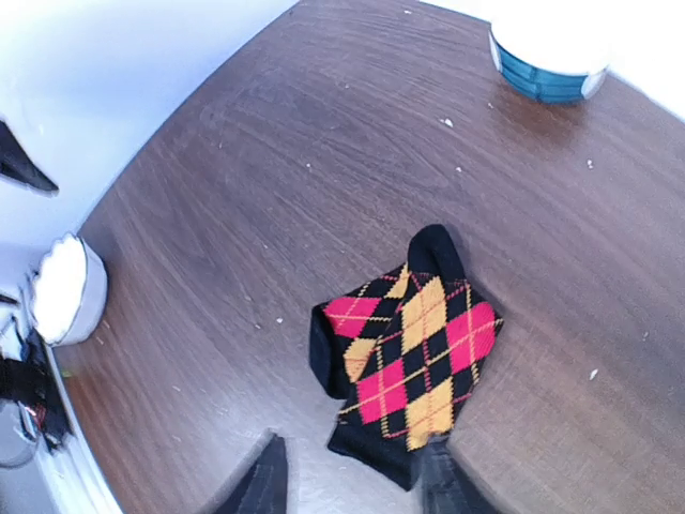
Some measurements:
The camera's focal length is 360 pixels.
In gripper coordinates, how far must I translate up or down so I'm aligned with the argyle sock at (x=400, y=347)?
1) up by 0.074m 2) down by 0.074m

2) down by 0.074m

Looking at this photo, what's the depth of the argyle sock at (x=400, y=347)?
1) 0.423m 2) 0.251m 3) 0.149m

2) 0.251m

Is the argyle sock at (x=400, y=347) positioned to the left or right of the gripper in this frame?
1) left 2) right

2) right

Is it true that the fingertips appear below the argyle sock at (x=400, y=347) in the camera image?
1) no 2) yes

2) yes

